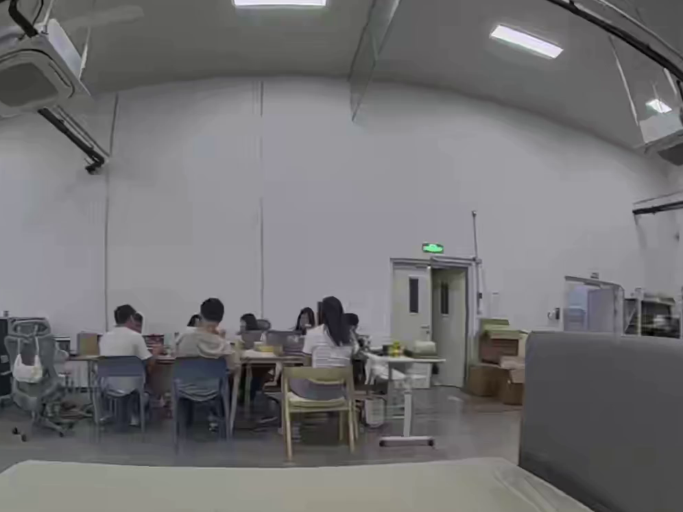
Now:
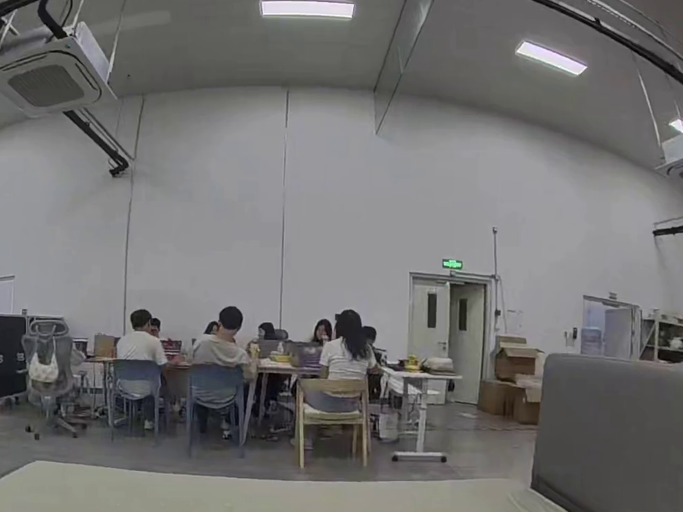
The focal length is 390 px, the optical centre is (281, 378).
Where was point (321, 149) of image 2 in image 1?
[297, 138]
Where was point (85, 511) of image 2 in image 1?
[74, 508]
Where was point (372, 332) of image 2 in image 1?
[354, 319]
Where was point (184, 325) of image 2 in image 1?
[166, 319]
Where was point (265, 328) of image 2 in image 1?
[247, 319]
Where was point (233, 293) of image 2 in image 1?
[213, 285]
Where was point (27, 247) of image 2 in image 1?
[6, 248]
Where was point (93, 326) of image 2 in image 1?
[75, 324]
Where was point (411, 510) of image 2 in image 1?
[399, 492]
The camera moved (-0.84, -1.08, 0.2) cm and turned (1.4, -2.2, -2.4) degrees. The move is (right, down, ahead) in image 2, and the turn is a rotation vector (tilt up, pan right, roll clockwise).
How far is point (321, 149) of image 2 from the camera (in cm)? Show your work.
Same point in image 1: (297, 138)
Lens distortion: too large to triangulate
Estimated depth ≈ 570.8 cm
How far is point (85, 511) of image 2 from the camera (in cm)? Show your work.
Same point in image 1: (74, 508)
Lens distortion: too large to triangulate
Estimated depth ≈ 102.7 cm
